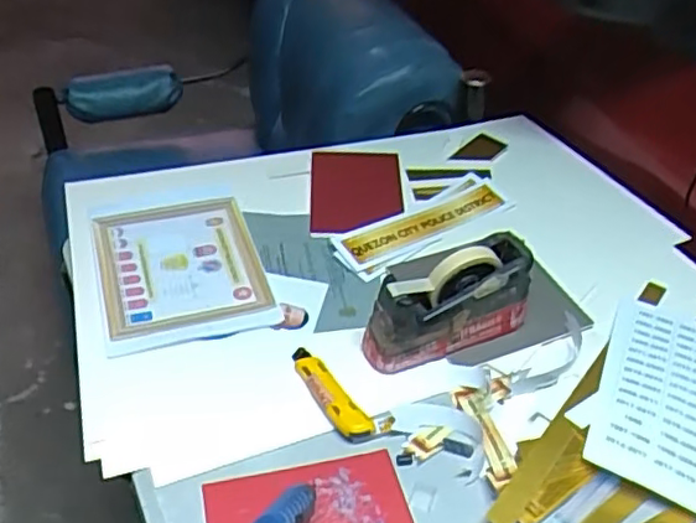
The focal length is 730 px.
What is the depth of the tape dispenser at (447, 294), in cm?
84.6
